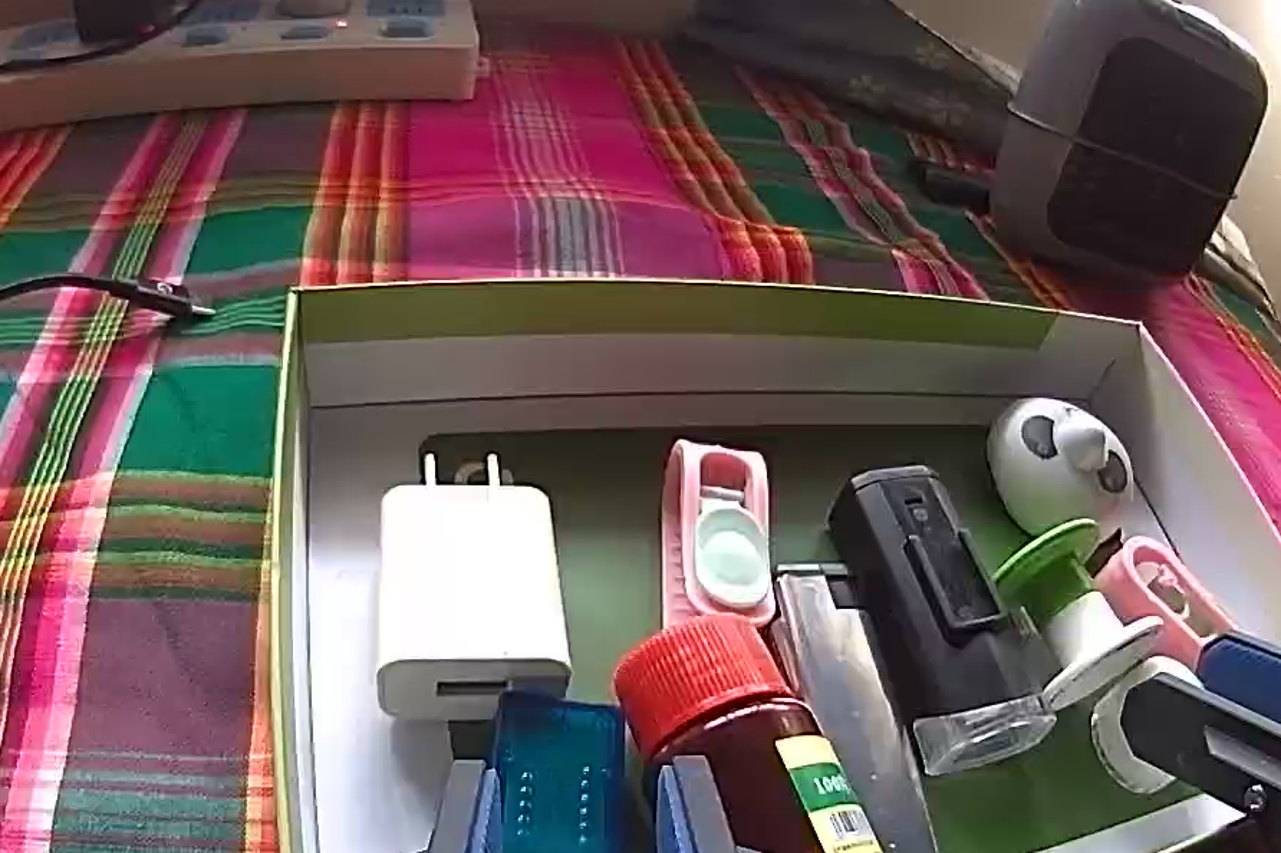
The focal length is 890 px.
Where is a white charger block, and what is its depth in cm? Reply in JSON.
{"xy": [471, 589], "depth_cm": 15.2}
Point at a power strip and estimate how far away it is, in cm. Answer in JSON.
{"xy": [240, 52], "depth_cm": 29.1}
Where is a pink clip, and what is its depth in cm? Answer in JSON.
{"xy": [1142, 583], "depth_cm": 18.4}
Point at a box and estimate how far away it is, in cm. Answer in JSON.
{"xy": [575, 382], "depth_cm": 20.6}
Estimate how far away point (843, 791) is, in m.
0.127
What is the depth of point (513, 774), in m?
0.140
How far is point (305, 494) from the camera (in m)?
0.179
